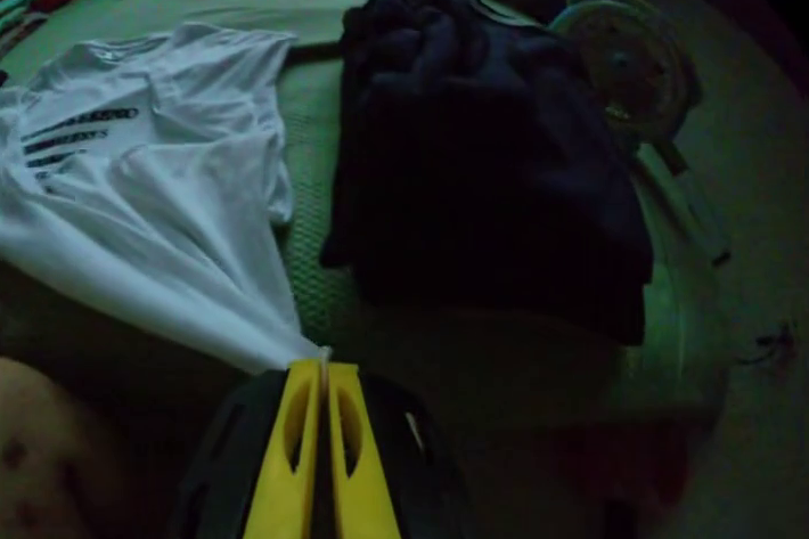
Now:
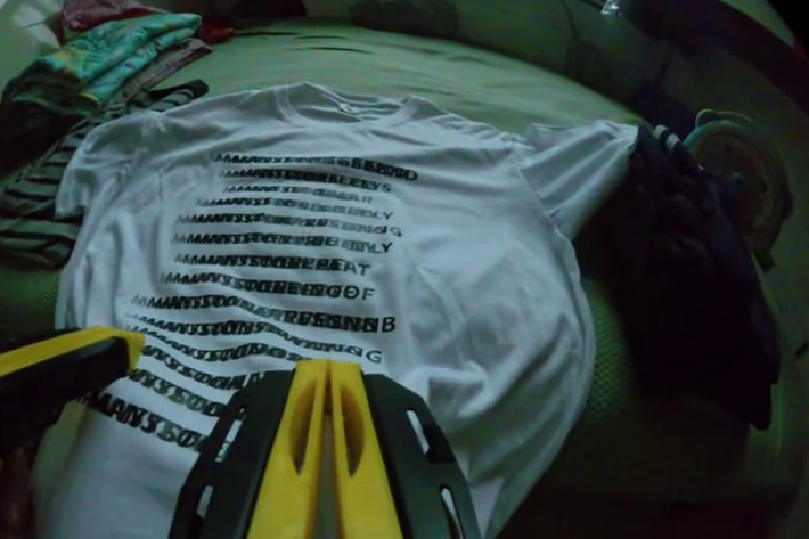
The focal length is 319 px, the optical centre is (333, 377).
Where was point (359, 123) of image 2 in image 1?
[116, 69]
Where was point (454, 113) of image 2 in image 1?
[230, 28]
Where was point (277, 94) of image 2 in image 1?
[49, 64]
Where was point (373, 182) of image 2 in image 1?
[95, 132]
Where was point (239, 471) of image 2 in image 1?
on the gripper
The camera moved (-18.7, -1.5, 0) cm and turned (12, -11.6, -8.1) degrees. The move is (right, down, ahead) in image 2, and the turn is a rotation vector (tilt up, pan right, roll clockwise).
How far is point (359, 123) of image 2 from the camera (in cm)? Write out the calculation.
In image 1: (116, 69)
Lens distortion: too large to triangulate
Estimated depth ≈ 33.3 cm
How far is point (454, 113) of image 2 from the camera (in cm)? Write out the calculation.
In image 1: (230, 28)
Lens distortion: too large to triangulate
Estimated depth ≈ 36.7 cm
